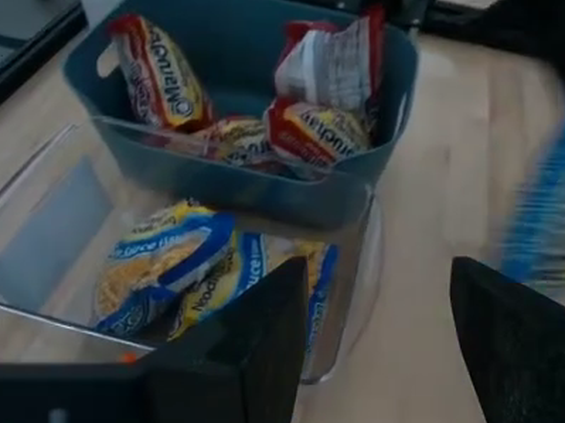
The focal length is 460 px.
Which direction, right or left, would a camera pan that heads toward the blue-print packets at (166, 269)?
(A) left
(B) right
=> A
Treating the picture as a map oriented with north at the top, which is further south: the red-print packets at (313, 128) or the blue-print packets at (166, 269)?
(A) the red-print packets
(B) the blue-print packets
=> B
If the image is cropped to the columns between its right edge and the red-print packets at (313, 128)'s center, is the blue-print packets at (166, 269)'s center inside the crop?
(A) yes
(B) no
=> B
